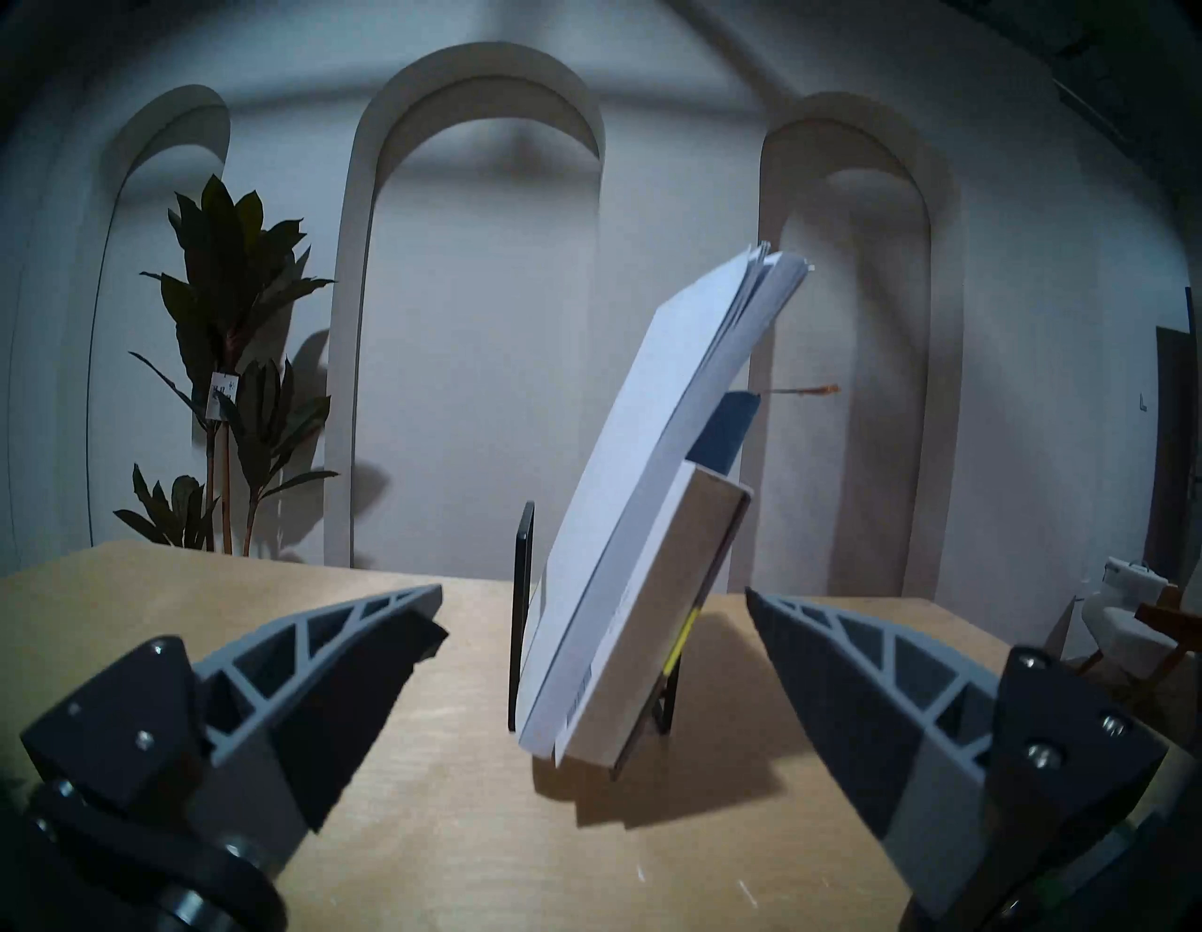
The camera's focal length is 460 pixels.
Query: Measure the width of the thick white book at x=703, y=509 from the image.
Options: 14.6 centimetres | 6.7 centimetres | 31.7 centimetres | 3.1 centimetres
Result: 3.1 centimetres
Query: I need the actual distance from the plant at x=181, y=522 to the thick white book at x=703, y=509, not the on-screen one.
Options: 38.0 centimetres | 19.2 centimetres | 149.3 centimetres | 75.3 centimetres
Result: 149.3 centimetres
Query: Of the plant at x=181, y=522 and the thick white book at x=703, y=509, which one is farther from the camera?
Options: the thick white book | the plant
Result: the plant
